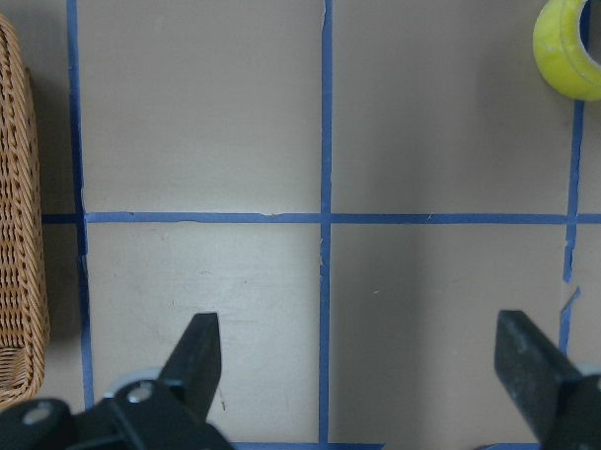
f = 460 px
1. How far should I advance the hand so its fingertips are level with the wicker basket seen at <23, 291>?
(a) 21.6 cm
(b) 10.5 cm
(a)
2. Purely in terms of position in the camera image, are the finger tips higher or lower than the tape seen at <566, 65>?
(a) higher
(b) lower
(b)
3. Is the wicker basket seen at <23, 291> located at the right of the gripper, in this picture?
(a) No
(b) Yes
(a)
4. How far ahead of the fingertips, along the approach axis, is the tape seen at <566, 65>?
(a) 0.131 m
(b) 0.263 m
(b)
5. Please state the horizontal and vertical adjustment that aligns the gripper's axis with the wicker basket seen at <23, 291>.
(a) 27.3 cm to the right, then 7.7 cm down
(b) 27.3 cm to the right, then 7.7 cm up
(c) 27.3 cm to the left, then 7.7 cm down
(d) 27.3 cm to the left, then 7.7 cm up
(c)
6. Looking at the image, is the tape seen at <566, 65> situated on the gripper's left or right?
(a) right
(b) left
(a)
